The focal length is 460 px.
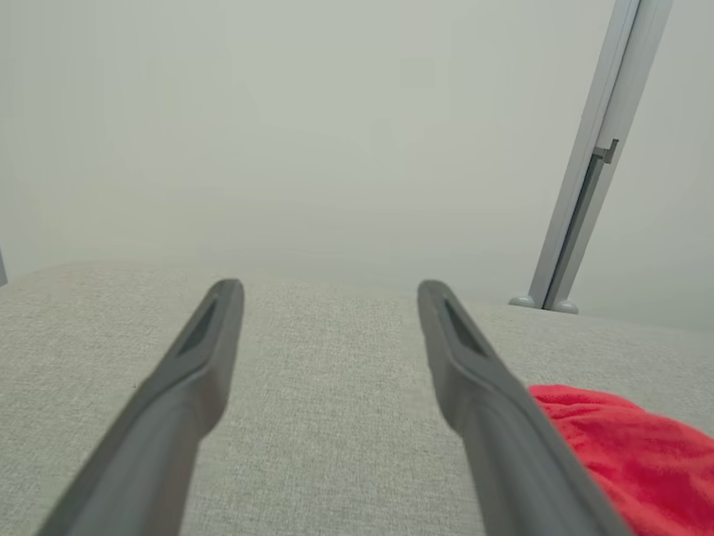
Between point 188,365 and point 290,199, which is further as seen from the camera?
point 290,199

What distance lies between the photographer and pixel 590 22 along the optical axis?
609mm

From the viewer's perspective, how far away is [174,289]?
1.445 ft

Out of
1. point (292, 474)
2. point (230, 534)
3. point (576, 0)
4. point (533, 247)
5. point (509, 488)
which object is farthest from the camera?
point (533, 247)

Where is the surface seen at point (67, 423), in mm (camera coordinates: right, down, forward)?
(-173, 93, 268)

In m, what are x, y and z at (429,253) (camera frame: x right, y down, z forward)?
(0.120, -0.024, 0.773)

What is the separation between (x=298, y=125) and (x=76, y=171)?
15.96 inches

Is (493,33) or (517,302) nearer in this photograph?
(493,33)

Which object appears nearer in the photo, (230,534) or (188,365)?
(188,365)

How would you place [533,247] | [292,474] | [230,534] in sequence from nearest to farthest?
[230,534], [292,474], [533,247]

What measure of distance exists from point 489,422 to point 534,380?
0.977 feet

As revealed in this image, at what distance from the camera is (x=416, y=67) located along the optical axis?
0.65m

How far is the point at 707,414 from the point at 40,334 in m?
0.50

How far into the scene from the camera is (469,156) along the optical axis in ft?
2.29

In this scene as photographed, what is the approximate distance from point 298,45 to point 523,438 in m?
0.69

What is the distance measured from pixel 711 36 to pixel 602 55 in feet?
0.45

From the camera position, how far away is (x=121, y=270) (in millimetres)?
485

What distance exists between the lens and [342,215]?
2.495 feet

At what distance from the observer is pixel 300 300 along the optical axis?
0.43 metres

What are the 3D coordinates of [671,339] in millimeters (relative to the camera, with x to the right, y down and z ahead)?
(296, 68, 441)

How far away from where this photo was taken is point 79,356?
326 mm

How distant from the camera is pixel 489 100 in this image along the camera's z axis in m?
0.66

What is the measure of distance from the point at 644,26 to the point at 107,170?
836mm
